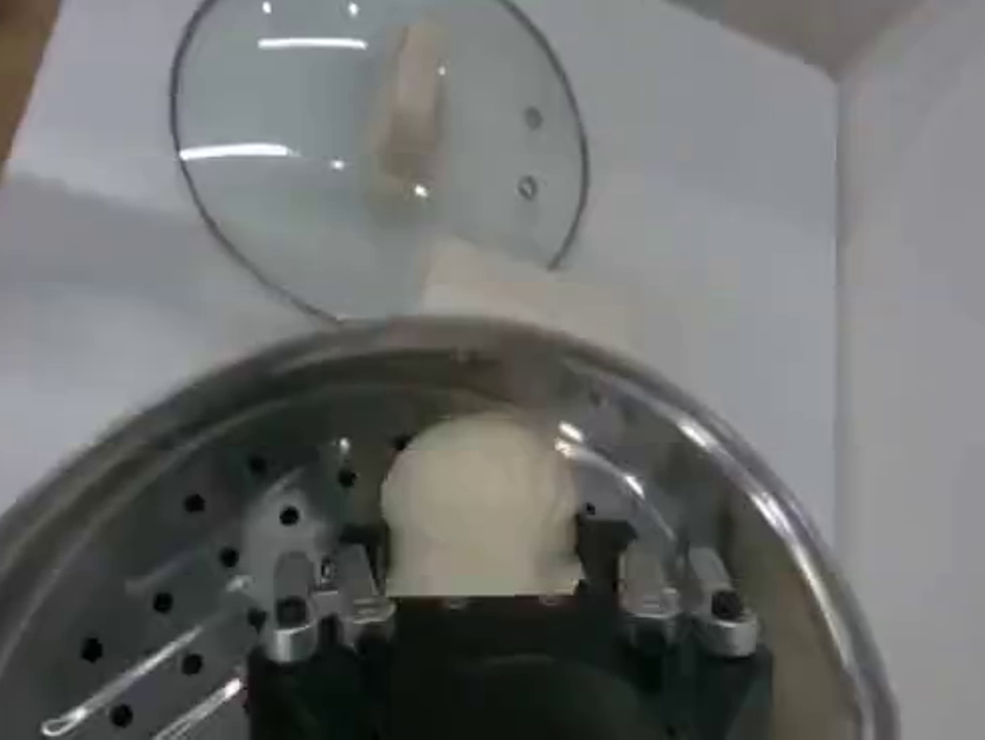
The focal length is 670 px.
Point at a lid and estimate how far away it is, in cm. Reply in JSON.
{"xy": [376, 117], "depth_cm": 40.4}
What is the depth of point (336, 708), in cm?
11.4
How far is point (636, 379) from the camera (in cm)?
21.9
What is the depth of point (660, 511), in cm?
26.1
